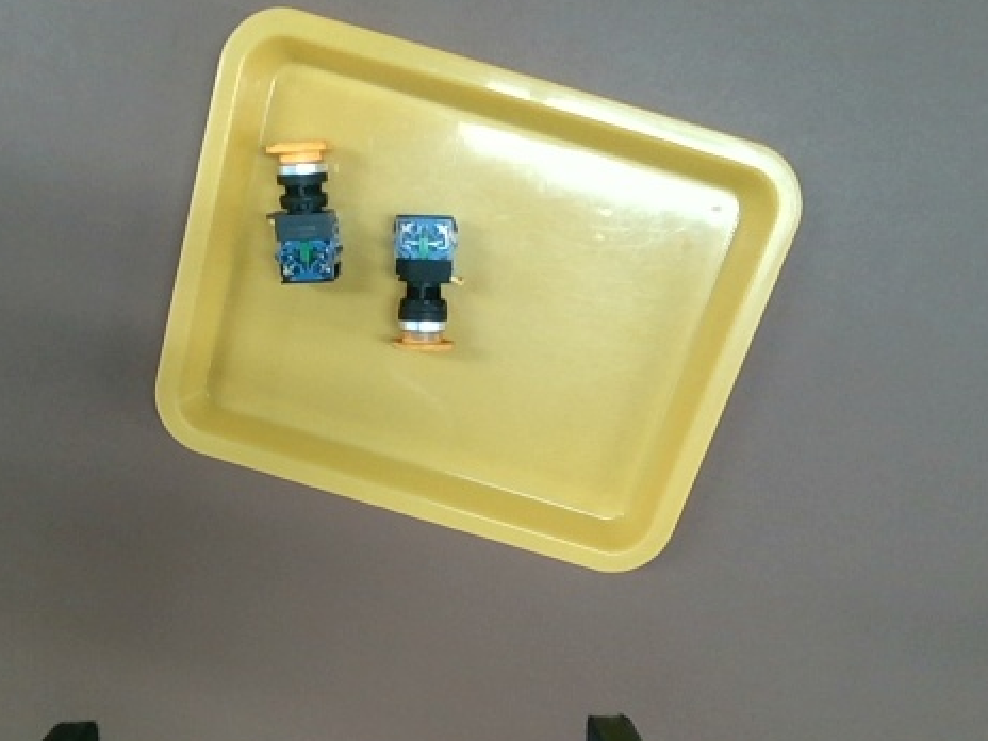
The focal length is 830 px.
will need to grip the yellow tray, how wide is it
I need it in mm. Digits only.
329
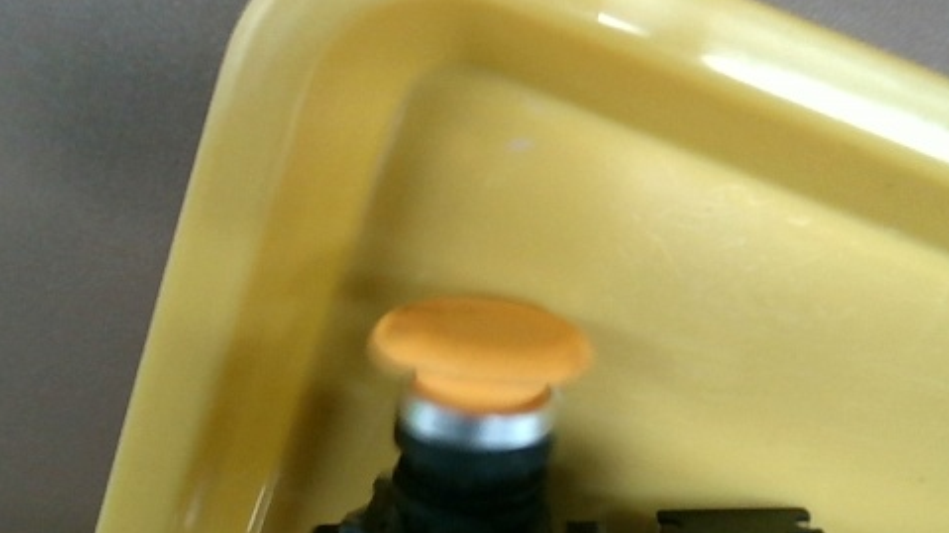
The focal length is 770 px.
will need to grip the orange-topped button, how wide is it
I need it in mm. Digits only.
38
